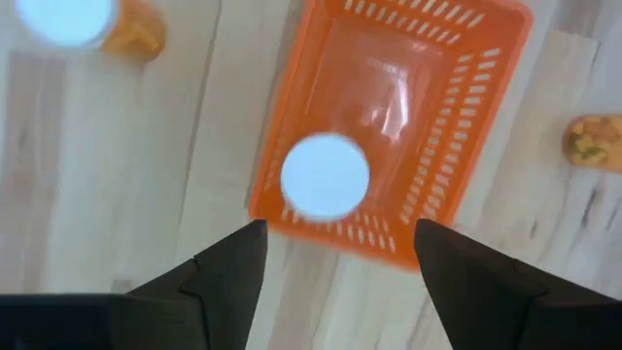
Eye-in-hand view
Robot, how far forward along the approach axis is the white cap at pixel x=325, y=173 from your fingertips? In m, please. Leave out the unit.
0.057
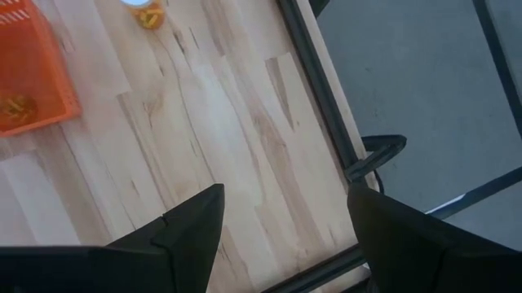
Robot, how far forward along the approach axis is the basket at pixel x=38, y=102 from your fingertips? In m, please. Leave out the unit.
0.227
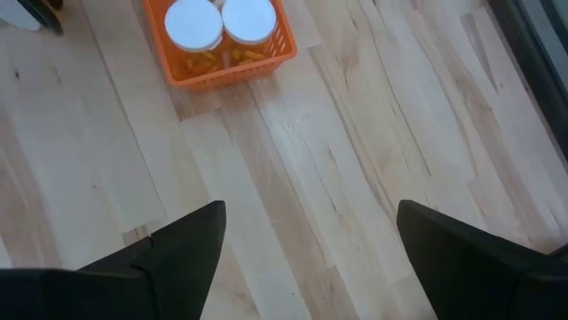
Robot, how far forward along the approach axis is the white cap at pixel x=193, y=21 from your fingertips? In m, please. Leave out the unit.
0.160
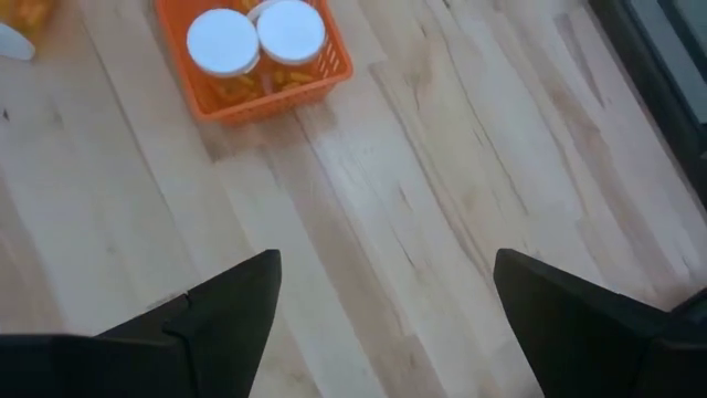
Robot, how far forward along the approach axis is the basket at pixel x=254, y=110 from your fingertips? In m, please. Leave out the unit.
0.176
